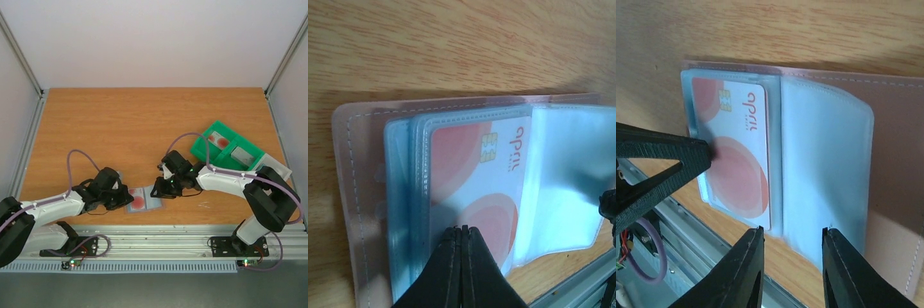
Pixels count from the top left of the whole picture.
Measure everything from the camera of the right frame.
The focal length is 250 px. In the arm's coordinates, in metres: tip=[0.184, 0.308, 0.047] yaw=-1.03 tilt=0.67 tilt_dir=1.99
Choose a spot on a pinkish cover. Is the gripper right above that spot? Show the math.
Pinkish cover: at (915, 148)
Spot straight below the gripper: (828, 210)
Offset right in the image ≈ 0.029 m
Offset up in the image ≈ 0.033 m
Image right, in the arm's axes = (cos(yaw), sin(yaw)) = (cos(-1.03), sin(-1.03)) = (0.515, -0.857)
Image up, in the arm's axes = (-sin(yaw), cos(yaw)) = (0.857, 0.515)
Move = offset right × image right + offset up × image up = 0.029 × (0.515, -0.857) + 0.033 × (0.857, 0.515) = (0.043, -0.008) m
Goal = tip + move = (0.184, 0.308) + (0.043, -0.008) = (0.227, 0.300) m
Distance to move = √(0.043² + (-0.008)²) = 0.044 m
Lined up (within 0.02 m)? 0.044 ≥ 0.02, so no
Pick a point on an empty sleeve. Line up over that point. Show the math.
Empty sleeve: at (825, 160)
Spot straight below the gripper: (828, 210)
Offset right in the image ≈ -0.004 m
Offset up in the image ≈ 0.023 m
Image right, in the arm's axes = (cos(yaw), sin(yaw)) = (cos(-1.03), sin(-1.03)) = (0.515, -0.857)
Image up, in the arm's axes = (-sin(yaw), cos(yaw)) = (0.857, 0.515)
Move = offset right × image right + offset up × image up = -0.004 × (0.515, -0.857) + 0.023 × (0.857, 0.515) = (0.018, 0.015) m
Goal = tip + move = (0.184, 0.308) + (0.018, 0.015) = (0.202, 0.323) m
Distance to move = √(0.018² + 0.015²) = 0.023 m
Lined up to begin with (within 0.02 m)? 0.023 ≥ 0.02, so no
